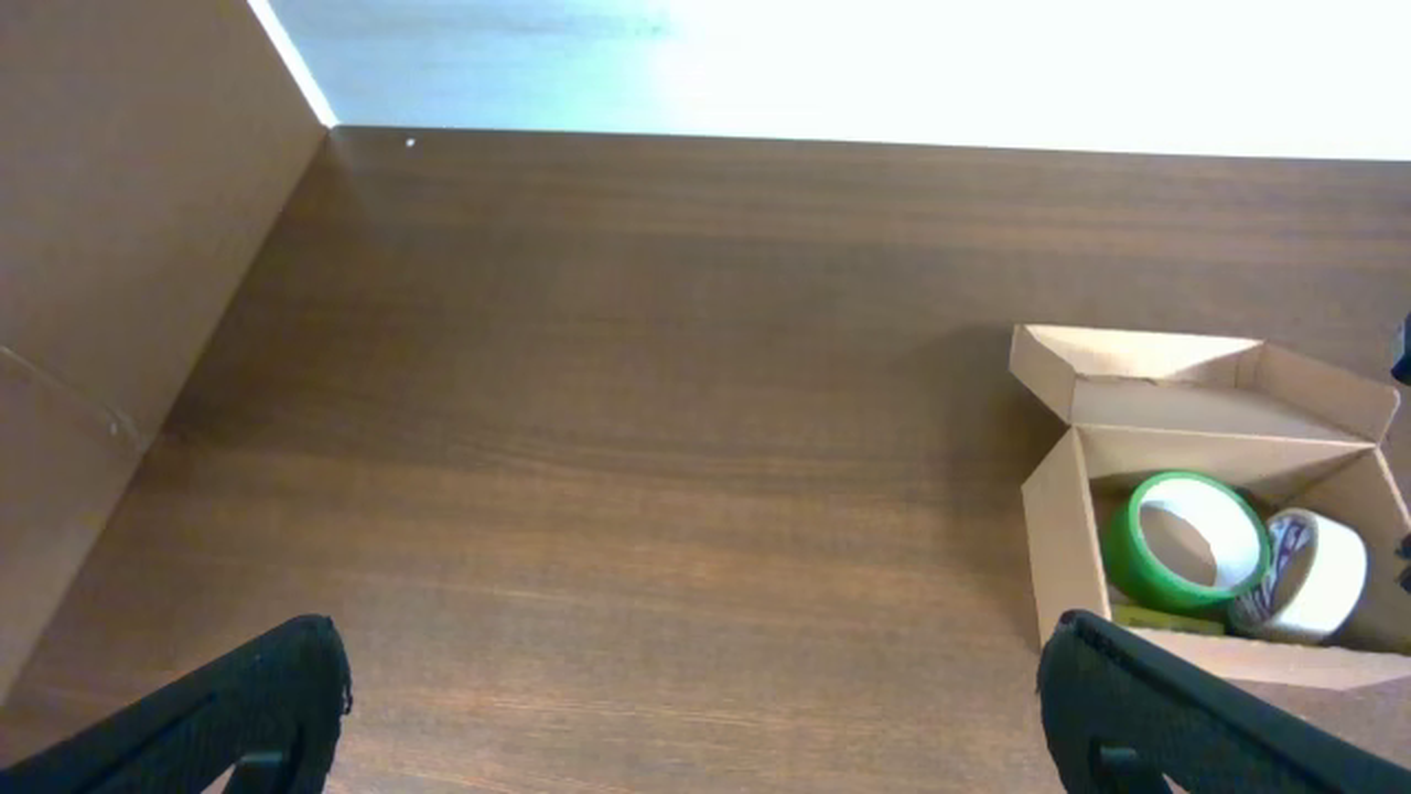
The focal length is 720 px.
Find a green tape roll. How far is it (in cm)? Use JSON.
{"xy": [1182, 495], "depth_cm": 51.6}
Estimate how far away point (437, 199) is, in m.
0.760
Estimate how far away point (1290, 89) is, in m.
0.675
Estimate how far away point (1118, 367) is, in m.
0.597
